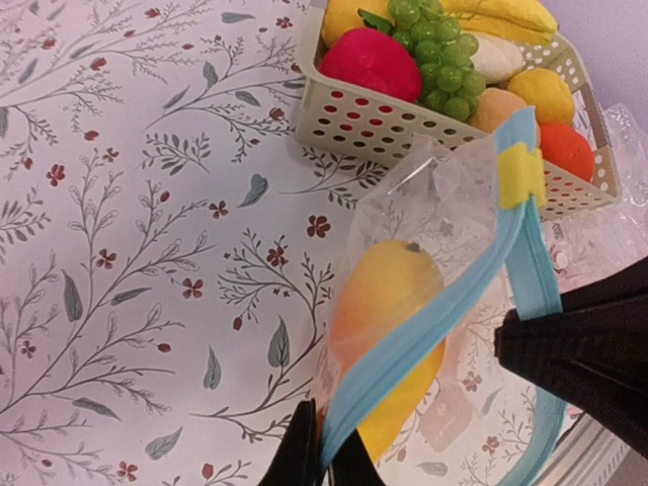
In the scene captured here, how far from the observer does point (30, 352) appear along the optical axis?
165 millimetres

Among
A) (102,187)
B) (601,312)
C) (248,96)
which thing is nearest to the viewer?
(601,312)

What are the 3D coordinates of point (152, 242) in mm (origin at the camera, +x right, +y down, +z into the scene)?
(-109, 3, 206)

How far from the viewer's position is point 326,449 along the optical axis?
0.225ft

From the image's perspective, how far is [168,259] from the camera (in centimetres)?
20.6

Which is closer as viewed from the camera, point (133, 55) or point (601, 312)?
point (601, 312)

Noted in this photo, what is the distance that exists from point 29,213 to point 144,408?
0.158 metres

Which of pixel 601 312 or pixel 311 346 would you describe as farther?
pixel 311 346

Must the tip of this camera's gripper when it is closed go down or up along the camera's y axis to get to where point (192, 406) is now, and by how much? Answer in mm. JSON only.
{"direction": "down", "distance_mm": 52}

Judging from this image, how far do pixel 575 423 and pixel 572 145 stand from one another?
27.4 centimetres

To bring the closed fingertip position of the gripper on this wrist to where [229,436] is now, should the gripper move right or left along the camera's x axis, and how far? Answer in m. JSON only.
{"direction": "left", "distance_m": 0.058}

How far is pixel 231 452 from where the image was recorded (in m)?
0.184

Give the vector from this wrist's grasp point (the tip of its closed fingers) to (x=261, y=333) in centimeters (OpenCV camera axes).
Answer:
(-3.7, 0.8, 11.6)

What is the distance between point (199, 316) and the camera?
20.2 centimetres

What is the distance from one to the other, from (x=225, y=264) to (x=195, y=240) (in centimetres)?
2.5

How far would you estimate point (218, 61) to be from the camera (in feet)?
0.825

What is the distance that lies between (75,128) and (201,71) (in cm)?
11.1

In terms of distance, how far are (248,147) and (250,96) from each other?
0.152 ft

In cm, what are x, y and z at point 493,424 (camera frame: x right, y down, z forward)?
(14.1, 15.2, 23.1)

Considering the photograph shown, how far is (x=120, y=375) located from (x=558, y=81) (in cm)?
43.7

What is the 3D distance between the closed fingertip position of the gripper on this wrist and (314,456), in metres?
0.024

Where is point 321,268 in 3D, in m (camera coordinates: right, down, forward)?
(0.000, 0.020, 0.229)

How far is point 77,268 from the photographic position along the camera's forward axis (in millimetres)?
188

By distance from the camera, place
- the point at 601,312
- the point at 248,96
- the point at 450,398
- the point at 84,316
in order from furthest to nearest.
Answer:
the point at 248,96, the point at 450,398, the point at 84,316, the point at 601,312

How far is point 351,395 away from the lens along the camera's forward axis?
0.071 metres

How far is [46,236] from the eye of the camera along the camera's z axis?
0.611 ft

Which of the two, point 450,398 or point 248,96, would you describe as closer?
point 450,398
